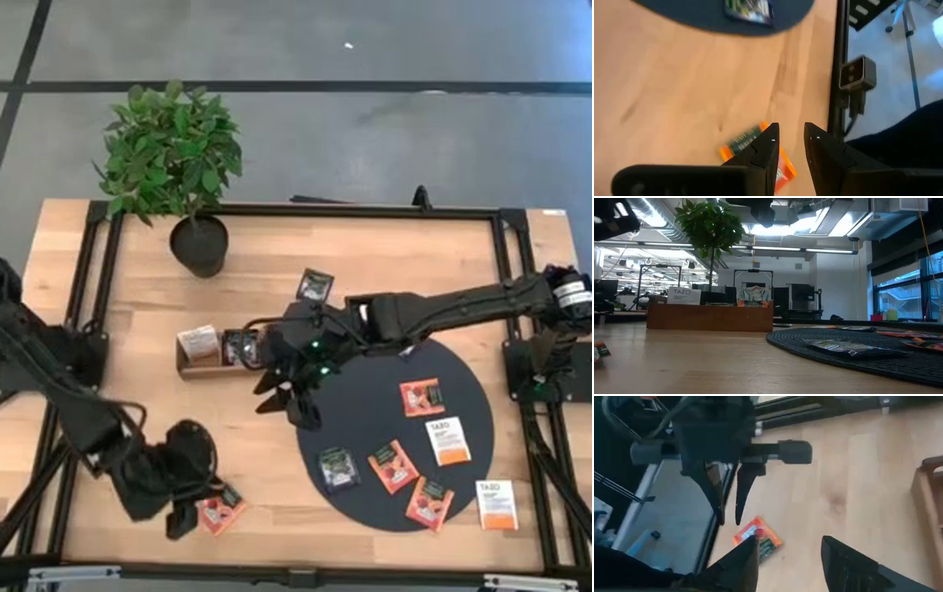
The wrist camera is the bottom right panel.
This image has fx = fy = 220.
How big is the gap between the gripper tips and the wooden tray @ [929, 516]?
roughly 21.8 centimetres

